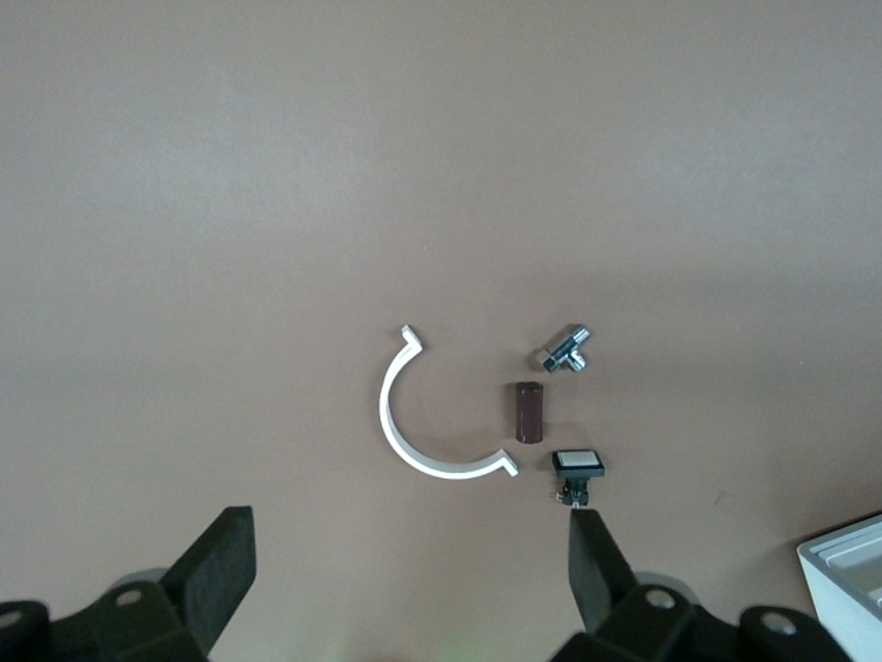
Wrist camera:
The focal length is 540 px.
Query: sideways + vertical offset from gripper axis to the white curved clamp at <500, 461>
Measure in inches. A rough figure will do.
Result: right 3 inches and down 4 inches
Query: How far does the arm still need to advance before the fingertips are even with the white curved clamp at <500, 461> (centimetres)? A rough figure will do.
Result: 41 centimetres
